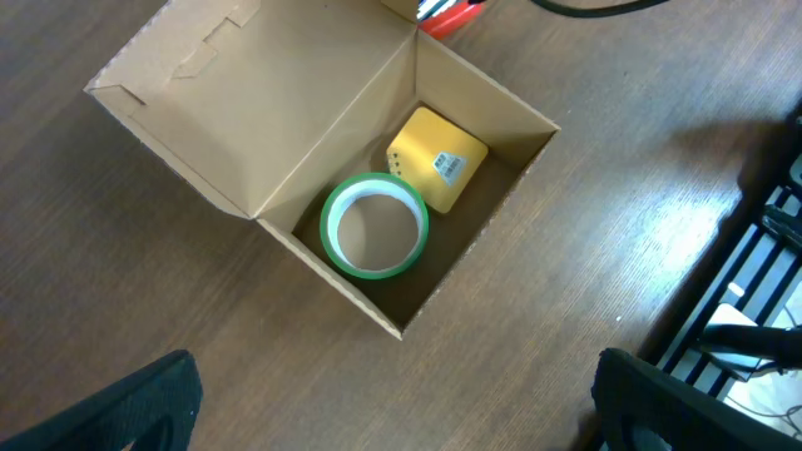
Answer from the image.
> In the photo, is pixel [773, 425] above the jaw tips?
No.
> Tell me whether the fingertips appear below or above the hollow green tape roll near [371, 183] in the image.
In the image, the fingertips are below the hollow green tape roll near [371, 183].
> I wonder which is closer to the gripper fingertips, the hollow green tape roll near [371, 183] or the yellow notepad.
Of the two candidates, the hollow green tape roll and the yellow notepad, the one nearest the TCP is the hollow green tape roll.
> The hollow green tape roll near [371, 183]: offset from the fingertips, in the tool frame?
The hand-frame displacement from the fingertips to the hollow green tape roll near [371, 183] is 2.5 cm left, 4.5 cm down and 25.0 cm forward.
